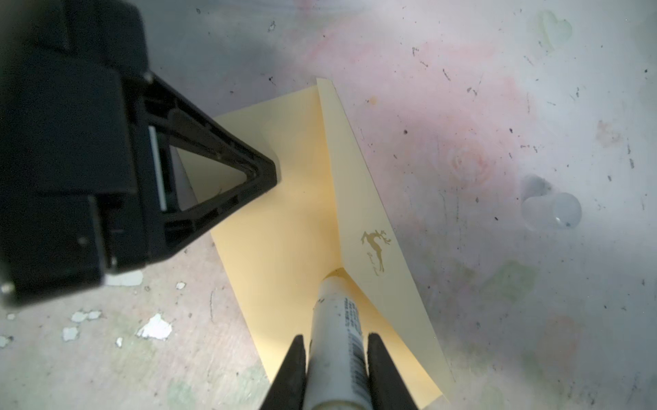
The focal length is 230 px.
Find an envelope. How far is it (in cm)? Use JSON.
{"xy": [316, 227], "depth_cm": 15.5}
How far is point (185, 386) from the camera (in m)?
0.134
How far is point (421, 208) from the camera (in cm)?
17.2
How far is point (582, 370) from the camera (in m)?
0.187
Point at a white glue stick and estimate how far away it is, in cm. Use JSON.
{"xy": [336, 385], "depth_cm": 6.4}
